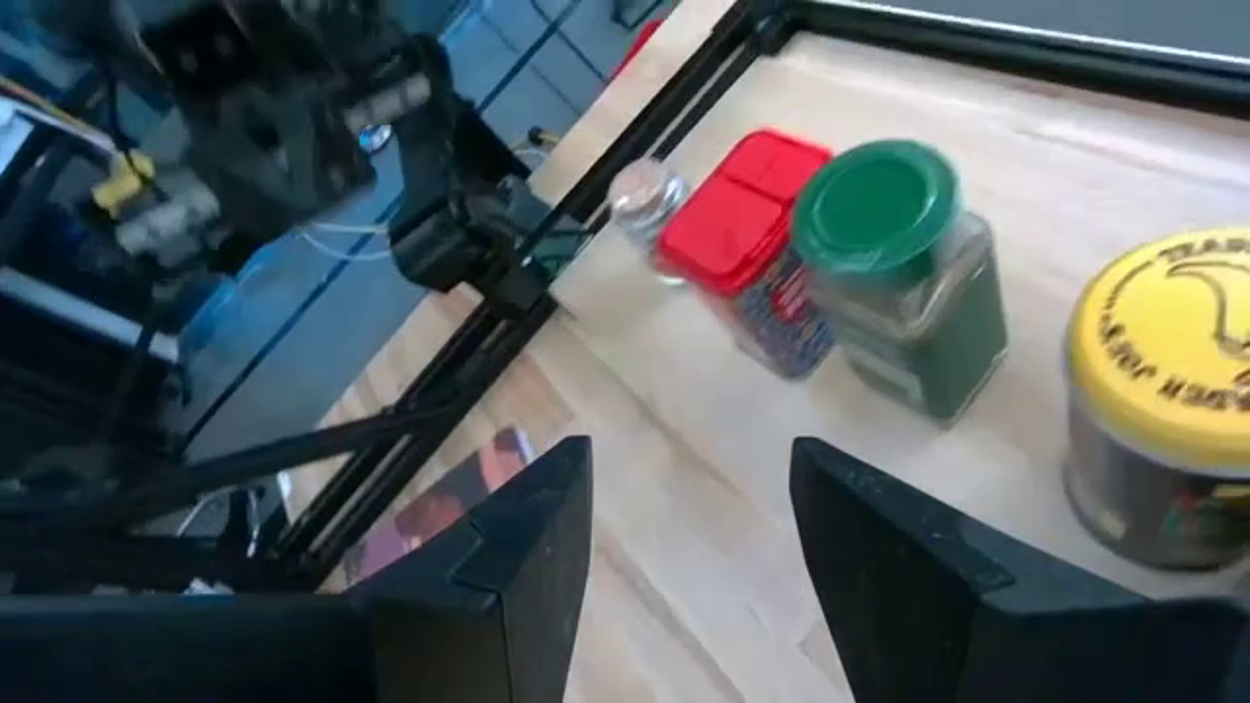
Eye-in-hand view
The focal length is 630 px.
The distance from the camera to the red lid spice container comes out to 9.3 inches.
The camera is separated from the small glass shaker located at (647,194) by 15.1 inches.
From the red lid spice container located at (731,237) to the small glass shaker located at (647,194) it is 6.2 inches.
